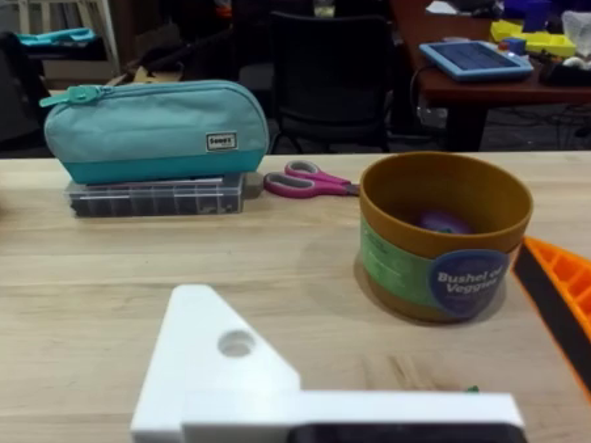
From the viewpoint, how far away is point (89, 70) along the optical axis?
9.985ft

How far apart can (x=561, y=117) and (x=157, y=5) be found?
8.925 feet

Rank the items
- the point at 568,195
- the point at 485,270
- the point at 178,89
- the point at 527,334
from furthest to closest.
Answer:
the point at 568,195 → the point at 178,89 → the point at 527,334 → the point at 485,270

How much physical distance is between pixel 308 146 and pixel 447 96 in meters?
1.27

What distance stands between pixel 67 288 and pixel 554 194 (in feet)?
1.80

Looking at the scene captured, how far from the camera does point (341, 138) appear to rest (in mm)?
1909

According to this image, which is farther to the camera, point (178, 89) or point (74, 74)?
point (74, 74)

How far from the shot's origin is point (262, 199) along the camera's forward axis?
572 mm

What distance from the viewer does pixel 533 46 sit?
1457 mm

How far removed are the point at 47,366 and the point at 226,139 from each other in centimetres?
28.4

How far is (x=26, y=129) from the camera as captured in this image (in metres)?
1.18

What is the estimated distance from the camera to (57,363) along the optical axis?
1.201 ft

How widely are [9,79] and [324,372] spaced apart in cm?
110.5

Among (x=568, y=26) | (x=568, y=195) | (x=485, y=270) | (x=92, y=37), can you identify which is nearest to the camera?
(x=485, y=270)

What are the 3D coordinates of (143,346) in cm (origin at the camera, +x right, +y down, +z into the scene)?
(-12.1, 10.0, 38.0)

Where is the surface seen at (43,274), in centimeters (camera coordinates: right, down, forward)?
(-24.0, 5.1, 45.6)

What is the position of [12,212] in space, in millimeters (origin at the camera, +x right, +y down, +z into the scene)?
(-326, -10, 550)

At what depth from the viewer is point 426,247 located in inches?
13.64

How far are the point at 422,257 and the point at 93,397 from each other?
0.26 metres

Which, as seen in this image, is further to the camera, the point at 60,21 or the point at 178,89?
the point at 60,21

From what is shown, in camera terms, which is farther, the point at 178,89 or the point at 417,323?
the point at 178,89

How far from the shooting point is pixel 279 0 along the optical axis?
2516 millimetres

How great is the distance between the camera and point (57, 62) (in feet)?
9.89
